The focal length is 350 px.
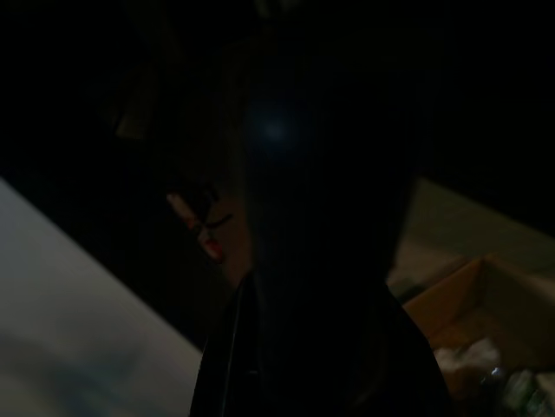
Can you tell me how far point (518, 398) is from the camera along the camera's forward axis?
525mm

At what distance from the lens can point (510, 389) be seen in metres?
0.543

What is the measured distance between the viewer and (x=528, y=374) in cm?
55.8

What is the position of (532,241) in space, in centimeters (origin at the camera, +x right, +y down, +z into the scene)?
(56.5, 8.8, 76.7)

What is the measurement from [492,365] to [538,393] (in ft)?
0.253

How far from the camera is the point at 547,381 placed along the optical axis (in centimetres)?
54.8

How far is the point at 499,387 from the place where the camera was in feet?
1.831

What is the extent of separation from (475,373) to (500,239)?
0.327m

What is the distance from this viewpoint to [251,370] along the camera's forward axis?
0.066 m

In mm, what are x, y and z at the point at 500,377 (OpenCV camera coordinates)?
(371, 291, 575)

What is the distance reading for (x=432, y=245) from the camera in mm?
824

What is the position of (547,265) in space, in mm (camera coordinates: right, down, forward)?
(565, 133, 725)

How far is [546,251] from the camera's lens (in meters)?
0.746

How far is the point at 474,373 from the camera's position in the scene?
1.969 feet
